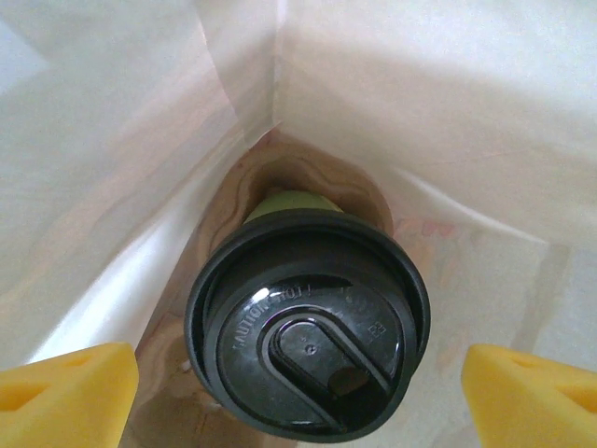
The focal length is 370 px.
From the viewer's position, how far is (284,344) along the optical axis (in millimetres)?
116

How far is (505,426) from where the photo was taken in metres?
0.076

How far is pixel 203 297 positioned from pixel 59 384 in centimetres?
5.9

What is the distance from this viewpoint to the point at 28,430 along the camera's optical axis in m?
0.058

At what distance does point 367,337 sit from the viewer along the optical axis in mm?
117

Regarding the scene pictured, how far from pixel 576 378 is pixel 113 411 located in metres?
0.098

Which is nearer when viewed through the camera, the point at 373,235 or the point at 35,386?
the point at 35,386

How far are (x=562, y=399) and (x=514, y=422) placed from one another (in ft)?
0.043

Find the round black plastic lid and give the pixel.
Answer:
(308,341)

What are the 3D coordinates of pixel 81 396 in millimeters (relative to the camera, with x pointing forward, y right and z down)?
(72, -42, 34)

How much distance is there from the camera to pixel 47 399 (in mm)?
64

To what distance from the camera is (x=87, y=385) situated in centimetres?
7.3

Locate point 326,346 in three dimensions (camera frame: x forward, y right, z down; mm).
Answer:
(118, 11, 39)

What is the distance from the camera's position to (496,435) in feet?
0.260

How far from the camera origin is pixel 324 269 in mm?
112

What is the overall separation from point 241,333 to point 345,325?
33 millimetres

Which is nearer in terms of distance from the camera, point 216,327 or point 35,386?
point 35,386

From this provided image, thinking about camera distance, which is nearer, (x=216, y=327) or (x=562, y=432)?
(x=562, y=432)
